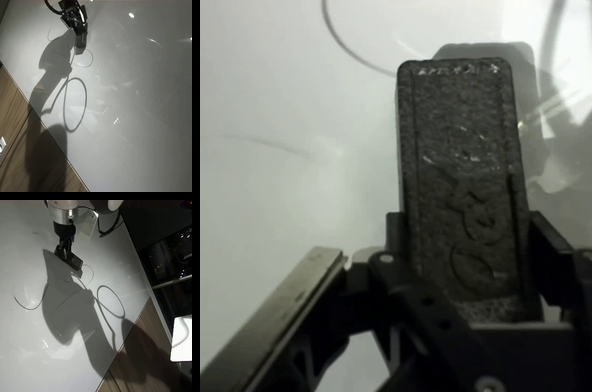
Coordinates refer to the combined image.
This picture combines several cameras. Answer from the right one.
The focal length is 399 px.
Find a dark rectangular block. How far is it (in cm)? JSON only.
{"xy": [462, 158], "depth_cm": 16.3}
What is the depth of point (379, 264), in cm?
11.9
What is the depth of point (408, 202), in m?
0.16
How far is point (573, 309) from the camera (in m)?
0.11
